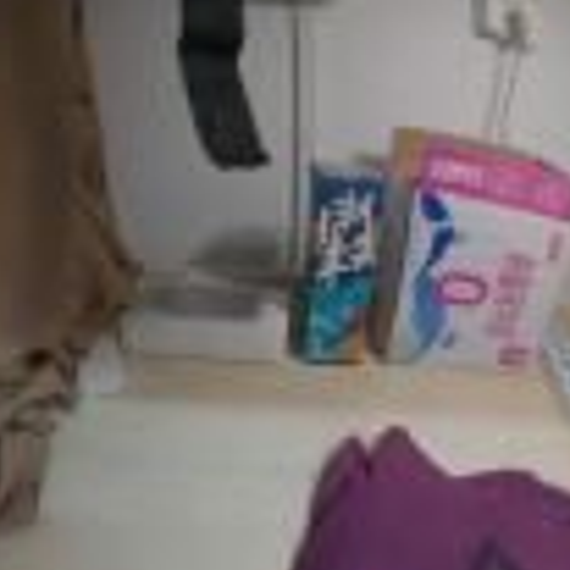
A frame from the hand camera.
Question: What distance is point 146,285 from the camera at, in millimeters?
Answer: 622 millimeters

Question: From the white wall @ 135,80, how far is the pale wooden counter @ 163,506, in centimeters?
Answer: 54.1 centimeters

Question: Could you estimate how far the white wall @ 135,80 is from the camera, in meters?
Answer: 0.605 meters

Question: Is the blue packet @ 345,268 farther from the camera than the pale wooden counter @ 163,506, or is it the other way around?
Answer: the blue packet

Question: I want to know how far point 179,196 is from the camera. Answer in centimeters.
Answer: 68.8 centimeters

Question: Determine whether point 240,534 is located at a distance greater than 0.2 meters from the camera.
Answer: yes

